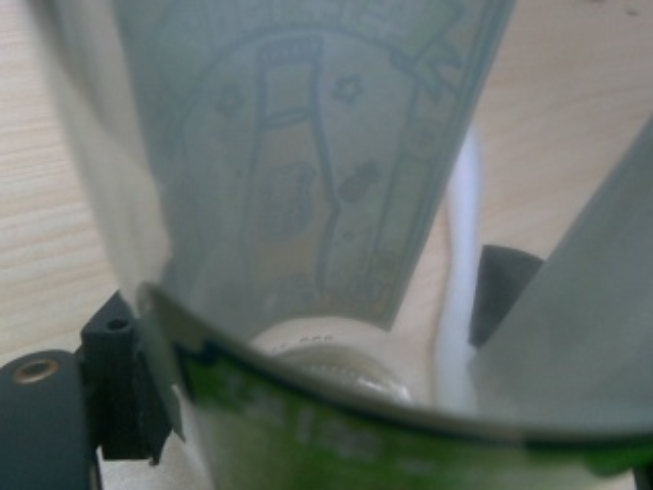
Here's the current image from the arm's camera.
### How far from the camera would you say point (56,211) is (cm)? Just the number.
14.8

### Can you measure point (145,364) to point (649,90) (cm)? Just the number.
33.5

### which one is more distant point (592,25) or point (49,335)
point (592,25)

### I want to know how far point (145,364) is from the camera. Answer in cm. Just the number.
7.0

### quick q: point (25,54) farther from cam than point (390,333)?
Yes.

